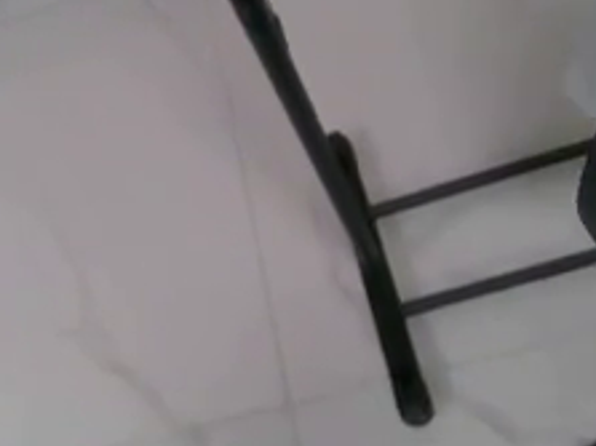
How far off is the spot at pixel (175,33) from whoever took this picture in m? Number only.

1.43

When you look at this photo, can you tell me which of the two, the spot at pixel (279,132) or the spot at pixel (319,407), is positioned farther away from the camera that took it?

spot at pixel (279,132)

Is the spot at pixel (225,166) more in the foreground than the spot at pixel (525,295)? (yes/no)

no

Depth estimate for the spot at pixel (525,17), please. Measure in m. Number only.

1.29

